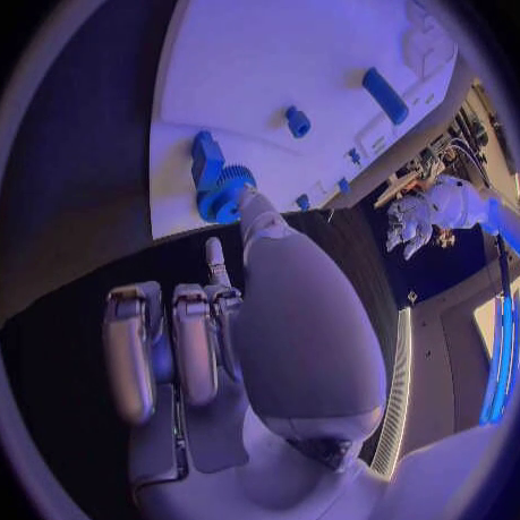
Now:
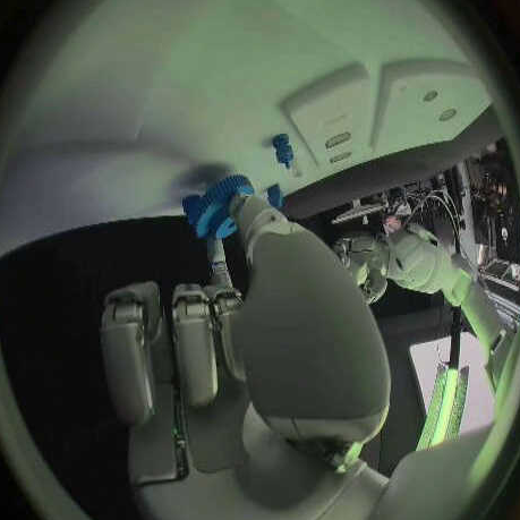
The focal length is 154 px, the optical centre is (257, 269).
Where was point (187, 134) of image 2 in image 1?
[322, 156]
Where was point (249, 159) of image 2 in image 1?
[337, 165]
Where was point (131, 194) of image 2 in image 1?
[281, 192]
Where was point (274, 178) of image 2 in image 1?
[344, 174]
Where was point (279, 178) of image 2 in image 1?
[346, 173]
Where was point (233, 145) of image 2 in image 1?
[334, 159]
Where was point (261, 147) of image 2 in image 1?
[344, 157]
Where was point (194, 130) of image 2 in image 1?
[325, 154]
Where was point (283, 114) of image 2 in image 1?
[356, 140]
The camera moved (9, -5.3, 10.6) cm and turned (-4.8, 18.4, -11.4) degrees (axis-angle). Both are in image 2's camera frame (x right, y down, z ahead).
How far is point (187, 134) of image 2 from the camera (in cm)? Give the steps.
Same point in image 1: (322, 156)
Lens distortion: too large to triangulate
Depth by eye ≈ 7.0 cm
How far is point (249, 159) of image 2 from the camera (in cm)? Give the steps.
Same point in image 1: (337, 165)
Lens distortion: too large to triangulate
Depth by eye ≈ 12.0 cm
